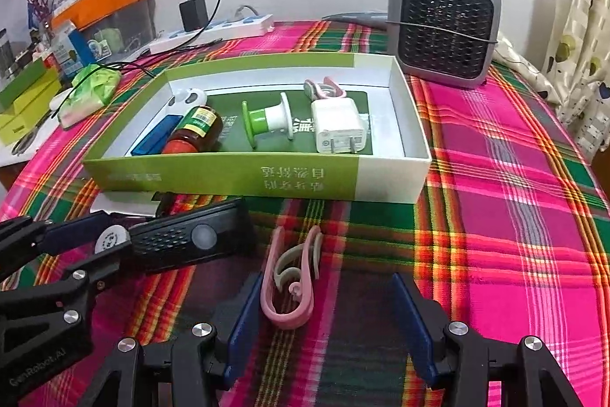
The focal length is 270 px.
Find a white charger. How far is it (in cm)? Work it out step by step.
Location: (340, 127)
Edge pixels: (314, 128), (363, 122)
Span in pixels = √((363 − 314)² + (128 − 122)²) = 49 px
True span ≈ 3.2 cm
Distance = focal length × true span / span in pixels = 270 × 3.2 / 49 = 17.6 cm
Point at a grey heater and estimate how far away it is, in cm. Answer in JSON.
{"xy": [442, 12], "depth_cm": 19.0}
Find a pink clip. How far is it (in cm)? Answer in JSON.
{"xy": [276, 277], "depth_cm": 11.8}
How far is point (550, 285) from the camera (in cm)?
11.5
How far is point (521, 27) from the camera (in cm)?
43.1
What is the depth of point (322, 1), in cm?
49.1
